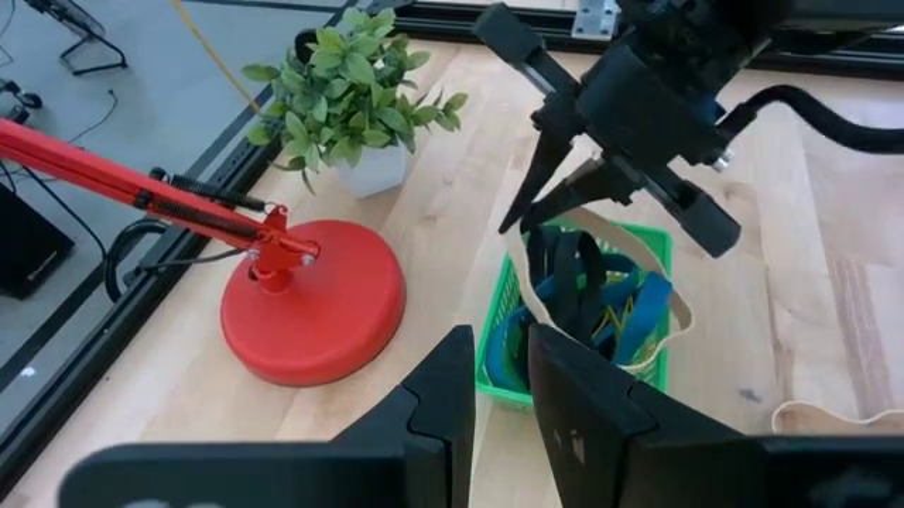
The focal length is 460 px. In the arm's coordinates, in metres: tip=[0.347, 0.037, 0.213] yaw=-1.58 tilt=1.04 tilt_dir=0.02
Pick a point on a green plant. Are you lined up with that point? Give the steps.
Green plant: at (346, 112)
Spot straight below the gripper: below the picture
Error right in the picture ~ -0.102 m
Error up in the picture ~ 0.265 m
Picture right, in the arm's axes = (cos(yaw), sin(yaw)) = (cos(-1.58), sin(-1.58)) = (-0.009, -1.000)
Picture up, in the arm's axes = (-sin(yaw), cos(yaw)) = (1.000, -0.009)
Move = error right * picture right + error up * picture up = -0.102 * (-0.009, -1.000) + 0.265 * (1.000, -0.009) = (0.266, 0.100) m
New position = tip + move = (0.347, 0.037) + (0.266, 0.100) = (0.613, 0.137) m
Distance to move = sqrt(0.266**2 + 0.100**2) = 0.284 m
Lined up (within 0.02 m)? 0.284 >= 0.02, so no
